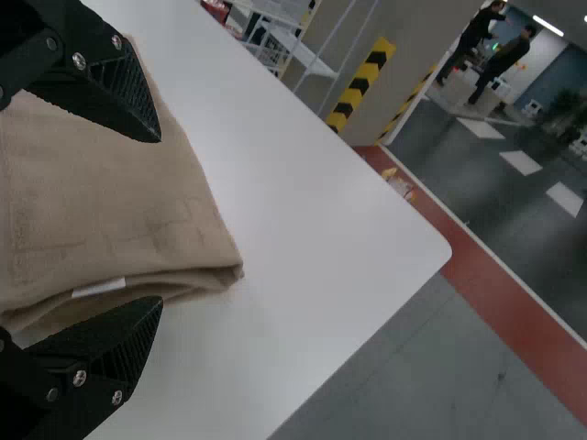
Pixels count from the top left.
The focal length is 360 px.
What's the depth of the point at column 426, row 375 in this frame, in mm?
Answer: 1591mm.
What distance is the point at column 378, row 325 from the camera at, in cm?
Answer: 37.5cm.
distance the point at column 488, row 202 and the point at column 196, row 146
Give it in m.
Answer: 3.929m.
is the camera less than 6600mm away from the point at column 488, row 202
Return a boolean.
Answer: True
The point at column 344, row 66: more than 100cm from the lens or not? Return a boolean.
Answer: True
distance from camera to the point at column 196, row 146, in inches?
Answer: 17.4in.
